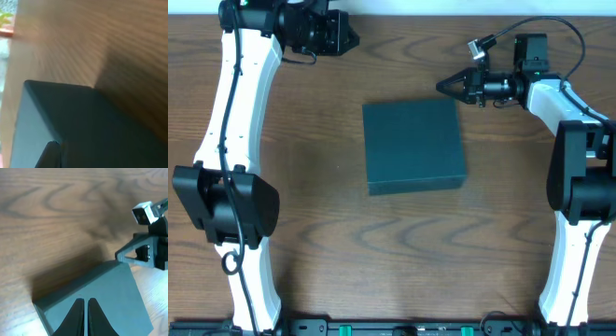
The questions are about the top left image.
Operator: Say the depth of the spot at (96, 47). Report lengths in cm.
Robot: Approx. 28.4 cm
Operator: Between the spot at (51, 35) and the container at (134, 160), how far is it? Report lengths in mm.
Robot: Approx. 354 mm
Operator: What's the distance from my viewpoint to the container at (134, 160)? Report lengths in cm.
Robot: Approx. 14.1 cm
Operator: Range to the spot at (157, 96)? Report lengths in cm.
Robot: Approx. 19.1 cm
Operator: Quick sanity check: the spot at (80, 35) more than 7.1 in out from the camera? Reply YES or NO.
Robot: YES
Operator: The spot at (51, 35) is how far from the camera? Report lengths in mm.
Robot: Approx. 454 mm
